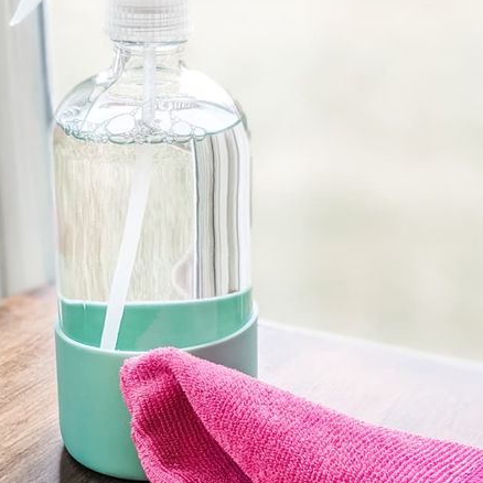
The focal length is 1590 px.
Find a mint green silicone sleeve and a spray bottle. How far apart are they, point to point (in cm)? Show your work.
Mint green silicone sleeve: pixel (103, 392), depth ≈ 61.5 cm
Spray bottle: pixel (141, 148), depth ≈ 62.0 cm
Gap across the image ≈ 9.6 cm
Depth gap = 62.0 - 61.5 = 0.5 cm
Distance = √(gap across the image² + depth gap²) = √(9.6² + 0.5²) = 9.6 cm
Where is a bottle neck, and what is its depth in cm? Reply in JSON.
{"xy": [147, 55], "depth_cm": 61.5}
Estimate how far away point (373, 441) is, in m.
0.559
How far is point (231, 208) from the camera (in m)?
0.650
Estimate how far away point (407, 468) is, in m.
0.542
